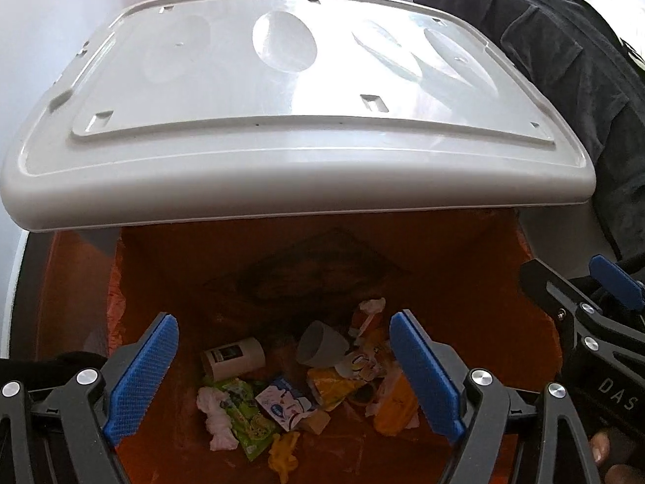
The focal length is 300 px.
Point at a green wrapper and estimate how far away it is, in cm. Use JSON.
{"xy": [249, 414], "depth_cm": 35.5}
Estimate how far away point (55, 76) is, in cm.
48.6
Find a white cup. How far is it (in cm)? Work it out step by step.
Location: (323, 343)
Endpoints: (300, 337), (342, 359)
Size in pixels = sqrt((342 - 300)^2 + (359 - 337)^2) = 47 px
Physical size: about 6.7 cm
Depth = focal length * physical size / size in pixels = 300 * 6.7 / 47 = 42.8 cm
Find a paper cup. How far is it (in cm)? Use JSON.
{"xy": [235, 355], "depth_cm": 37.8}
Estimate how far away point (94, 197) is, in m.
0.16
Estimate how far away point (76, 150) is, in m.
0.18
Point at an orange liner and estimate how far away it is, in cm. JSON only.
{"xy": [456, 272], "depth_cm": 32.2}
